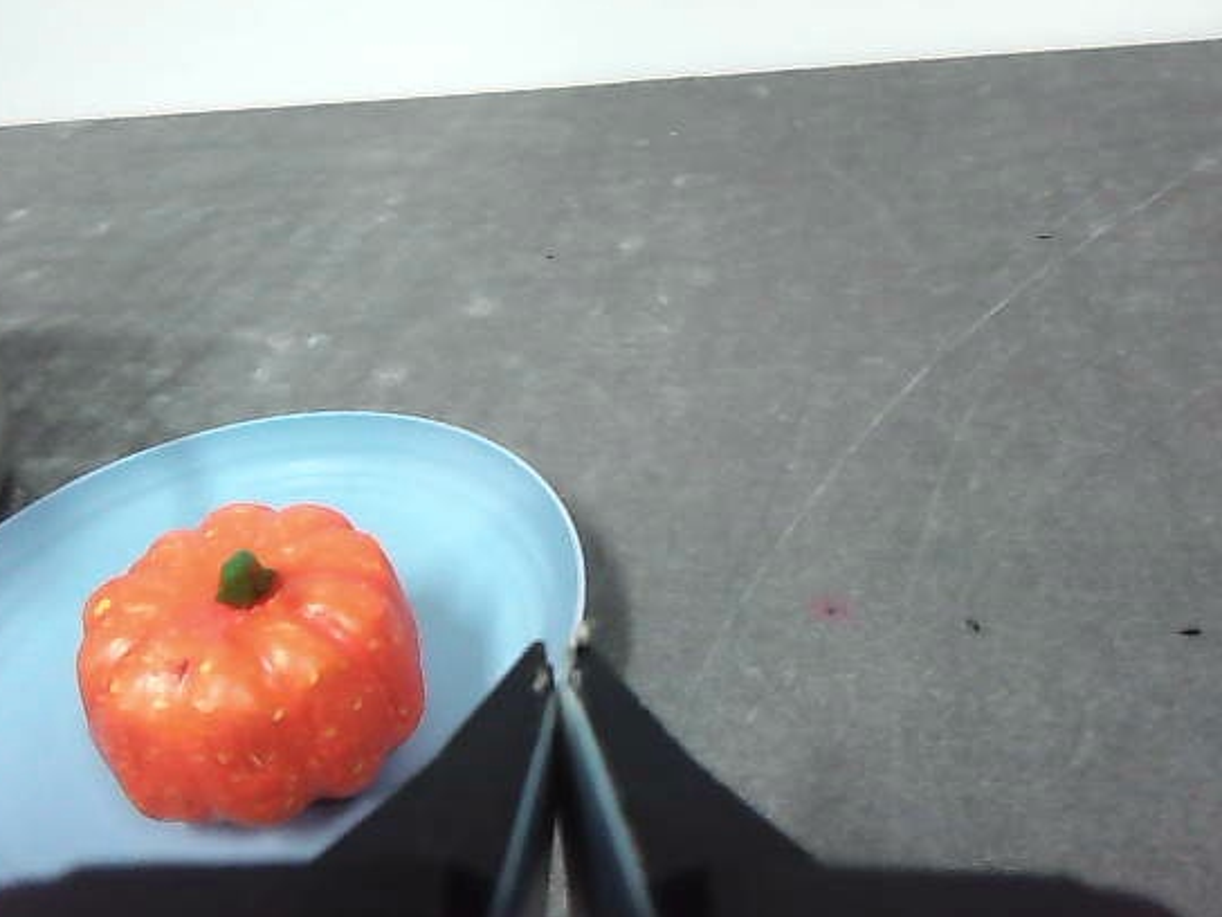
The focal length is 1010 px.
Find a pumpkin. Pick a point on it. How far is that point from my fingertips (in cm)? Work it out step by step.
Where the fingertips would meet: at (558, 669), depth ≈ 13.4 cm
Pumpkin: at (252, 661), depth ≈ 22.2 cm
Ahead = object depth − fingertip depth = 22.2 − 13.4 = 8.8 cm
Right of the fingertips ≈ -6.7 cm
Down from the fingertips ≈ 1.5 cm
Total distance = √(ahead² + right² + down²) = √(8.8² + (-6.7)² + 1.5²) = 11.2 cm
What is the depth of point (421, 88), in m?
0.771
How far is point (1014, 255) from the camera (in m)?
0.442
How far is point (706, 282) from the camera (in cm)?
46.0
